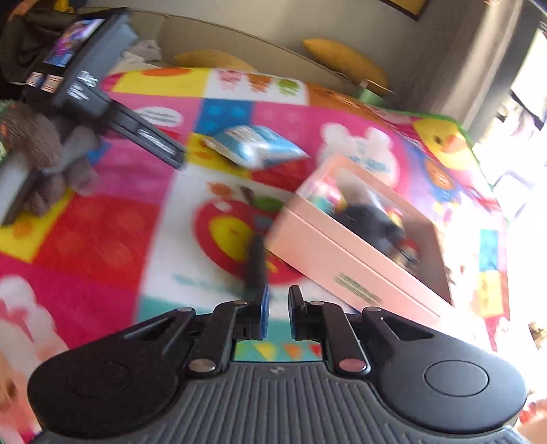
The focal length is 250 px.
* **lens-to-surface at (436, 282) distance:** 26.3cm
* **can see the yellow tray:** no
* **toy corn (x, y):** not in the image
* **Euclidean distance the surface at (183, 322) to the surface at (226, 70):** 51.8cm
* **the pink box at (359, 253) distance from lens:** 21.5cm
